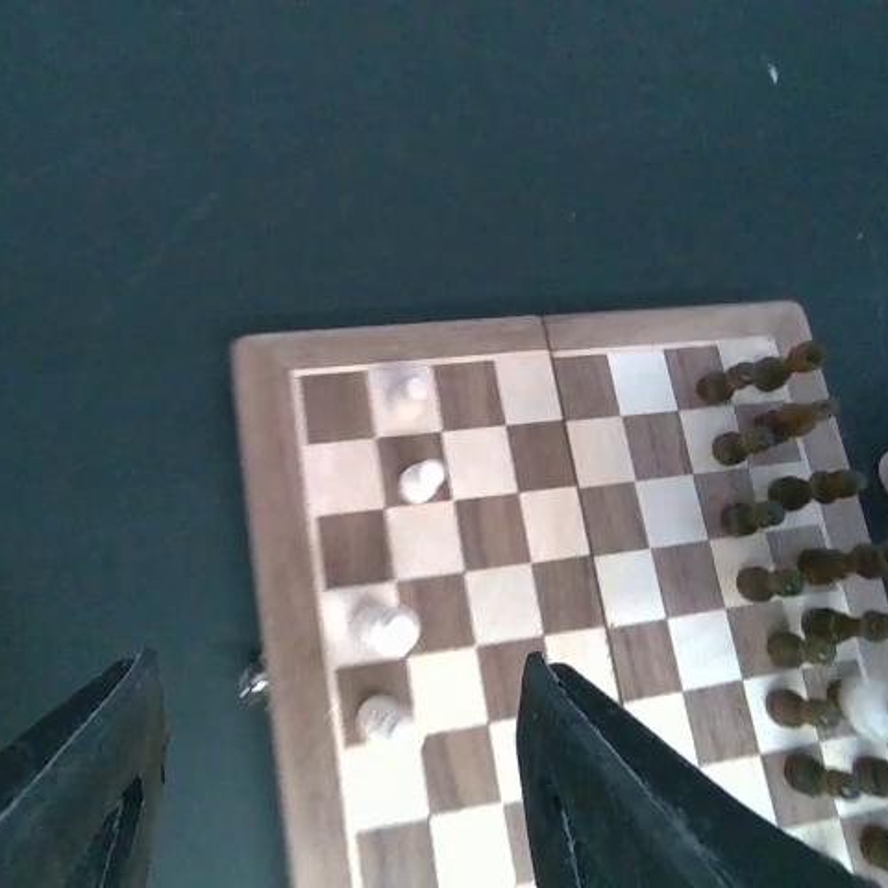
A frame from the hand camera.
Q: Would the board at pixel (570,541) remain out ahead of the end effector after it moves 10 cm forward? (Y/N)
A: Y.
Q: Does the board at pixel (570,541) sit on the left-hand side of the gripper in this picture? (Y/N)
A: N.
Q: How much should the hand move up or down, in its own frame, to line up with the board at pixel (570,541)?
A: 10.1 cm down.
